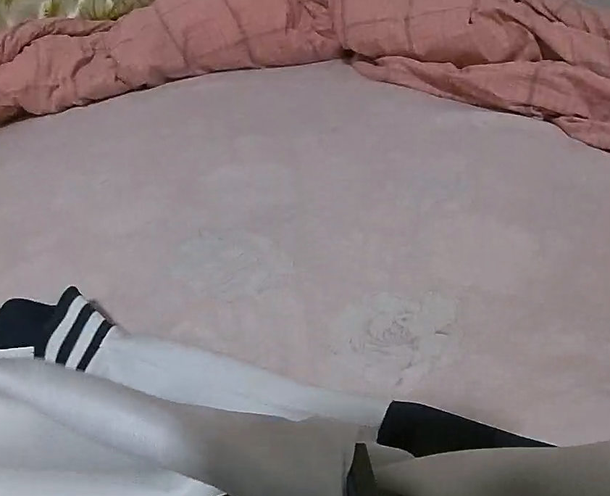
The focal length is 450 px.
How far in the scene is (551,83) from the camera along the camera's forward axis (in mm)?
470

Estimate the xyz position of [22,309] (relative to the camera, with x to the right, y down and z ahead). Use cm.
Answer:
(-18.0, 3.0, 24.2)

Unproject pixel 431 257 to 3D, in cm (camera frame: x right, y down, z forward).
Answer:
(7.8, 0.4, 27.1)

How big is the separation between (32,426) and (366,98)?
1.703 feet

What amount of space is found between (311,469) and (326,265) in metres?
0.17

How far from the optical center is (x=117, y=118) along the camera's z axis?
1.952ft

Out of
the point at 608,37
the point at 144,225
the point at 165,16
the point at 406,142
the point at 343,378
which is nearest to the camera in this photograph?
the point at 343,378

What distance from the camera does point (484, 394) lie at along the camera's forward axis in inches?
7.23

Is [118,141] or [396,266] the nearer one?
[396,266]

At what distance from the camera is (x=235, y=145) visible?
0.44 metres

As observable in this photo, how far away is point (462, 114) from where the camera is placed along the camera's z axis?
493mm

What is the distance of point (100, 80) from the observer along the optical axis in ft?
2.31

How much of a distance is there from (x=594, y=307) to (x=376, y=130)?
0.955 feet

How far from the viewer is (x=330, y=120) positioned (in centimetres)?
48.3

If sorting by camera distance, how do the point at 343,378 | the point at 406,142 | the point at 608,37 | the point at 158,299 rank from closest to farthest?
1. the point at 343,378
2. the point at 158,299
3. the point at 406,142
4. the point at 608,37

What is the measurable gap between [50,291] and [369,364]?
8.54 inches

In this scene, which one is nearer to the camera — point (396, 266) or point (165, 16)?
point (396, 266)

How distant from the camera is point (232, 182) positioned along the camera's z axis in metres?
0.37

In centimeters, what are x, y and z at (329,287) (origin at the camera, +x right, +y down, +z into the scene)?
(1.4, 2.2, 25.2)

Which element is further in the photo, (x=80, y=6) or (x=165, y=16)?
(x=80, y=6)

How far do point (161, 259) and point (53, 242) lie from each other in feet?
0.38

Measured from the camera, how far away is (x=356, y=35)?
0.67 meters

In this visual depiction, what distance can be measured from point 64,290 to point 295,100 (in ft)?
1.30
